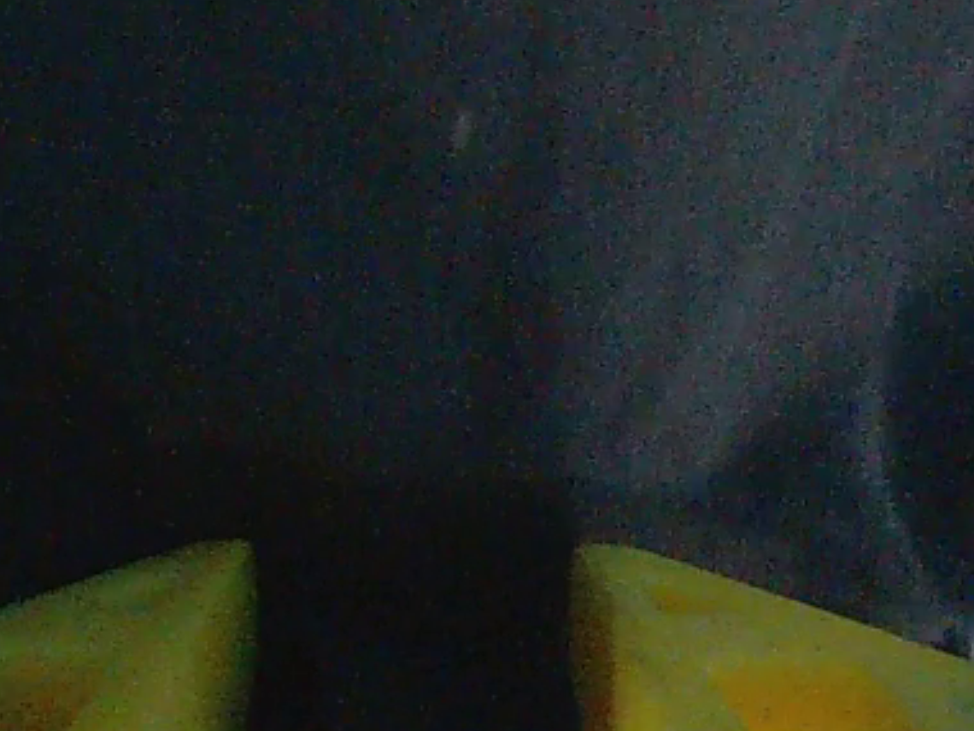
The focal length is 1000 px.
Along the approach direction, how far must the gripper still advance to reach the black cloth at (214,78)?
1.4 centimeters
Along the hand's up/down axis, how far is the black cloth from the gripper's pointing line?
up: 4.6 centimeters
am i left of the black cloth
no
